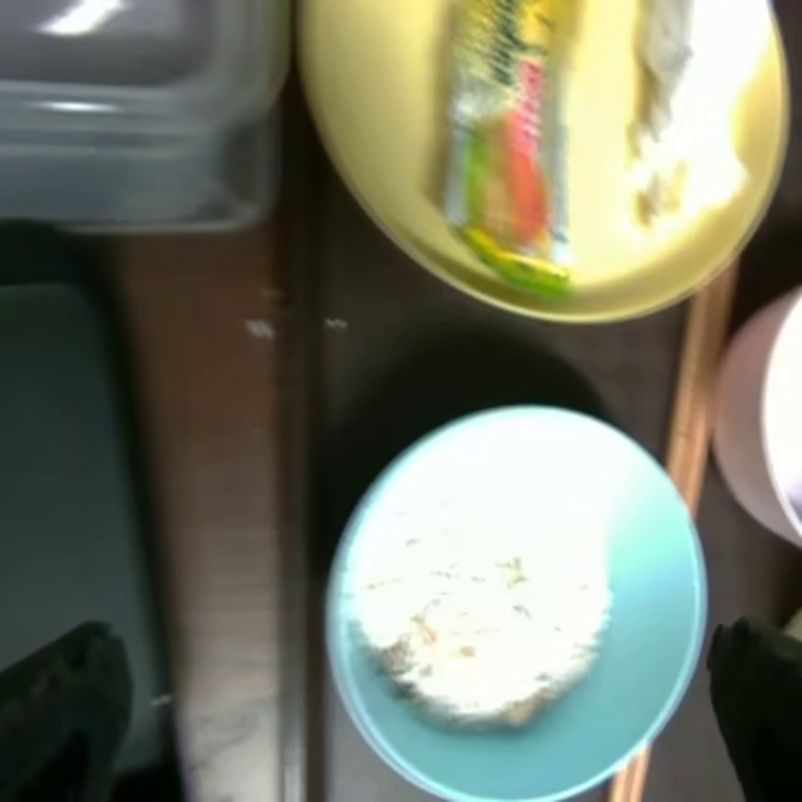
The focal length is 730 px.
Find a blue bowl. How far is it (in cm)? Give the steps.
Location: (540, 457)
Edge pixels: (328, 603), (705, 603)
Span in the image = 705 - 328 = 377 px
Real span: about 12.1 cm
Distance from the camera = focal length * real span / span in the image = 730 * 12.1 / 377 = 23.4 cm
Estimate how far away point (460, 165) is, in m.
0.254
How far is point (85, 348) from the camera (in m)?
0.230
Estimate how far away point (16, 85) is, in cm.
13.6
